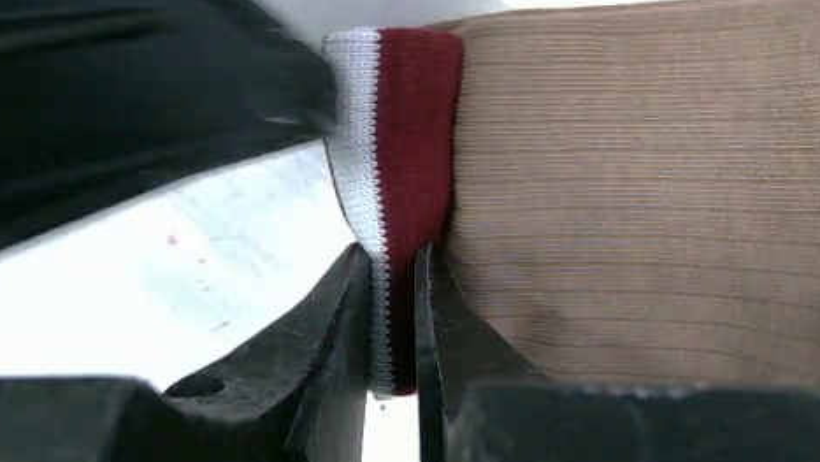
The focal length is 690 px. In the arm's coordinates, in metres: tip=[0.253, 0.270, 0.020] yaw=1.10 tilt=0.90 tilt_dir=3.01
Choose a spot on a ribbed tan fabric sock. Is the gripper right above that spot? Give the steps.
Ribbed tan fabric sock: at (712, 188)
Where the gripper would land: (417, 253)
Gap right in the image: about 0.063 m
Gap up in the image: about 0.017 m
Image right, in the arm's axes = (cos(yaw), sin(yaw)) = (cos(1.10), sin(1.10)) = (0.454, 0.891)
Image up, in the arm's axes = (-sin(yaw), cos(yaw)) = (-0.891, 0.454)
Move = gap right * image right + gap up * image up = 0.063 * (0.454, 0.891) + 0.017 * (-0.891, 0.454) = (0.013, 0.064) m
New position = tip + move = (0.253, 0.270) + (0.013, 0.064) = (0.266, 0.334) m
Length of the move = sqrt(0.013^2 + 0.064^2) = 0.065 m
Lined up (within 0.02 m)? 0.065 >= 0.02, so no
